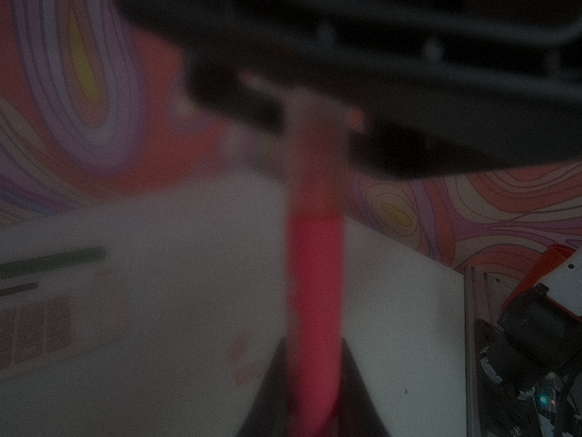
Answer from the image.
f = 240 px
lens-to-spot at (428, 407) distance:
30.2 cm
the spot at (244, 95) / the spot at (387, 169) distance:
5.4 cm
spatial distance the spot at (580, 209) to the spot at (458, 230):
22.3 cm
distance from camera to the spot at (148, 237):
47.2 cm
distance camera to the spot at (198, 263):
44.1 cm
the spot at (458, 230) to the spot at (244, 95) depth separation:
52.4 cm
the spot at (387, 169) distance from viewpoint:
8.6 cm
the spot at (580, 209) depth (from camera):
45.6 cm
